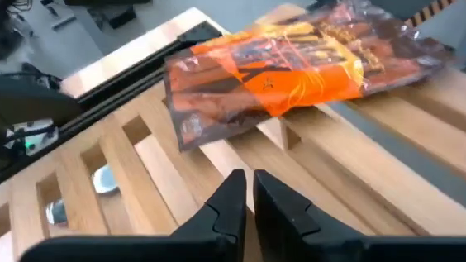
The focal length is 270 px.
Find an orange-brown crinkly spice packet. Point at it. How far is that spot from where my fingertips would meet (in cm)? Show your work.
Where the fingertips would meet: at (250, 184), depth: about 10.9 cm
Orange-brown crinkly spice packet: at (308, 62), depth: about 12.4 cm
Forward = object depth - fingertip depth = 12.4 - 10.9 = 1.5 cm
Right of the fingertips: about 2.9 cm
Down from the fingertips: about -5.4 cm
Straight-line distance = sqrt(forward^2 + right^2 + down^2) = sqrt(1.5^2 + 2.9^2 + (-5.4)^2) = 6.3 cm
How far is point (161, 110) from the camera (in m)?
0.151
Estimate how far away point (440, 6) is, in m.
1.435
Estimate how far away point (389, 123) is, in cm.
11.1
